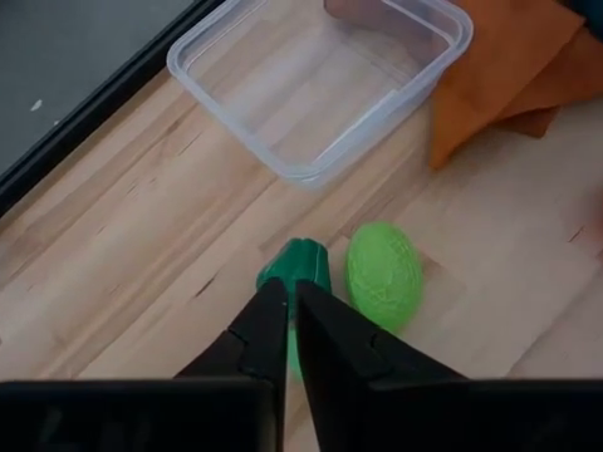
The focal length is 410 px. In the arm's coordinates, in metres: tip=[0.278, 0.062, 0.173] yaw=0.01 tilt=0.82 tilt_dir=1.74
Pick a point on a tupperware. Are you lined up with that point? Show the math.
Tupperware: pixel (324, 82)
Going straight down, the gripper lands at: (316, 378)
Error right in the image ≈ 0.025 m
Error up in the image ≈ 0.243 m
Image right, in the arm's axes = (cos(yaw), sin(yaw)) = (cos(0.01), sin(0.01)) = (1.000, 0.010)
Image up, in the arm's axes = (-sin(yaw), cos(yaw)) = (-0.010, 1.000)
Move = error right × image right + error up × image up = 0.025 × (1.000, 0.010) + 0.243 × (-0.010, 1.000) = (0.023, 0.243) m
New position = tip + move = (0.278, 0.062) + (0.023, 0.243) = (0.301, 0.305) m
Length of the move = √(0.023² + 0.243²) = 0.244 m
Lined up (within 0.02 m)? 0.244 ≥ 0.02, so no
